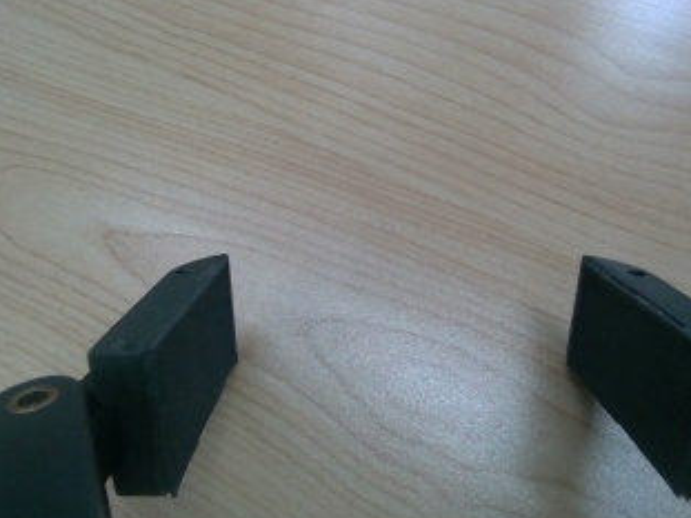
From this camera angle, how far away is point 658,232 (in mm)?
119

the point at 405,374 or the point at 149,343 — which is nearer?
the point at 149,343

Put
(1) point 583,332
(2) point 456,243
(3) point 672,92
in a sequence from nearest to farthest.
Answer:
(1) point 583,332
(2) point 456,243
(3) point 672,92

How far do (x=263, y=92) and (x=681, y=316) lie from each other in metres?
0.123

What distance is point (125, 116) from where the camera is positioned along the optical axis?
143mm

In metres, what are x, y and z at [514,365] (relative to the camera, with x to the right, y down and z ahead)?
(0.037, 0.023, 0.103)

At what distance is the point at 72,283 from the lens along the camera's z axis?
11.5cm

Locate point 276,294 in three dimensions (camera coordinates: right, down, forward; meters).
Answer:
(-0.016, 0.008, 0.113)

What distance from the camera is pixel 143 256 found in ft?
0.389

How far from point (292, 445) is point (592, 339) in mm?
60

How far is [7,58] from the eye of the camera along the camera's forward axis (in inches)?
6.20

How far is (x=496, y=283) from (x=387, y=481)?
50 mm

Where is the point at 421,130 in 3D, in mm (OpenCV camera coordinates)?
(22, -37, 138)

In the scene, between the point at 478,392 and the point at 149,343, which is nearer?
the point at 149,343

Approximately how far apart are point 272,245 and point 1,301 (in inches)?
2.50

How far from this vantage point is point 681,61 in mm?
151

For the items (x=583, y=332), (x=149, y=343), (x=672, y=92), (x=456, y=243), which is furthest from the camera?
(x=672, y=92)

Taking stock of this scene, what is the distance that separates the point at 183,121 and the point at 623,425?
131mm

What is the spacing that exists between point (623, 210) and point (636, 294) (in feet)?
0.193

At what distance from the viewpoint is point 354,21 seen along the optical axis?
0.164m

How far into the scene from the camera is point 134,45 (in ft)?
0.523

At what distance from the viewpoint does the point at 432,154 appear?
0.437 ft

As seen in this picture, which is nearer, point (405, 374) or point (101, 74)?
point (405, 374)
